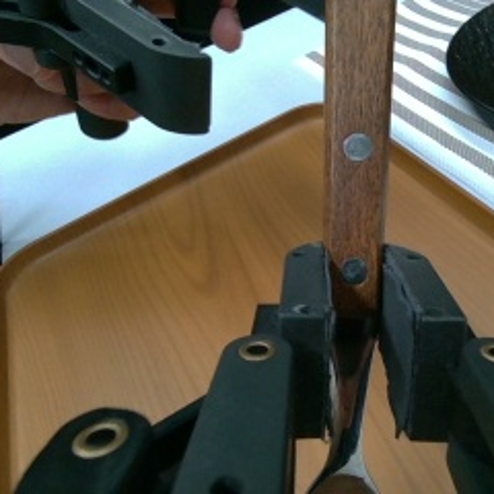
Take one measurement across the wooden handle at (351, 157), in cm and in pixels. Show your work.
True span ~ 1.1 cm
Edge pixels: (326, 157), (388, 157)
Apparent span = 388 - 326 = 62 px
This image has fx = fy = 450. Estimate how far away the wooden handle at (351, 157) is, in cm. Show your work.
Depth = focal length * true span / apparent span = 450 * 1.1 / 62 = 8.0 cm
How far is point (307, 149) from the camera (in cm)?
31.6
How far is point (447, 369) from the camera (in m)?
0.071
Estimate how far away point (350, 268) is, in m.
0.086
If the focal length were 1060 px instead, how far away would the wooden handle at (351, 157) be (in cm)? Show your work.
Depth = focal length * true span / apparent span = 1060 * 1.1 / 62 = 18.8 cm
